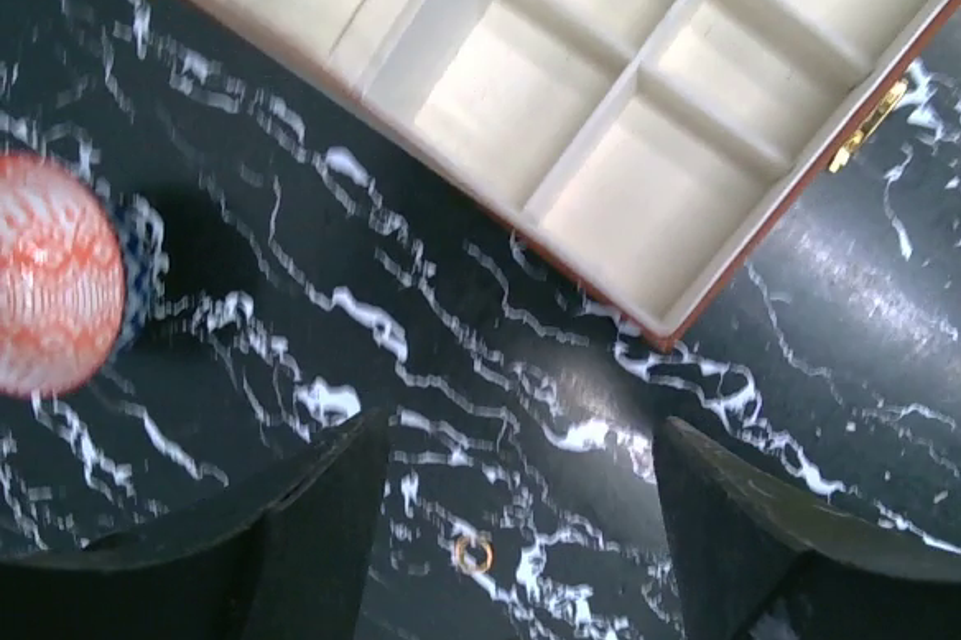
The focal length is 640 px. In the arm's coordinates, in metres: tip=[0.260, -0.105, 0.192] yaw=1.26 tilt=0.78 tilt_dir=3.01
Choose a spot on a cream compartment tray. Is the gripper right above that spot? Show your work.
Cream compartment tray: pixel (634, 101)
Going straight down, the gripper lands at: (584, 349)
Offset right in the picture ~ 0.022 m
Offset up in the picture ~ 0.120 m
Picture right, in the arm's axes = (cos(yaw), sin(yaw)) = (cos(1.26), sin(1.26)) = (0.306, 0.952)
Picture up, in the arm's axes = (-sin(yaw), cos(yaw)) = (-0.952, 0.306)
Move = offset right * picture right + offset up * picture up = 0.022 * (0.306, 0.952) + 0.120 * (-0.952, 0.306) = (-0.108, 0.058) m
New position = tip + move = (0.260, -0.105) + (-0.108, 0.058) = (0.152, -0.047) m
Distance to move = sqrt((-0.108)**2 + 0.058**2) = 0.123 m
Lined up (within 0.02 m)? 0.123 >= 0.02, so no
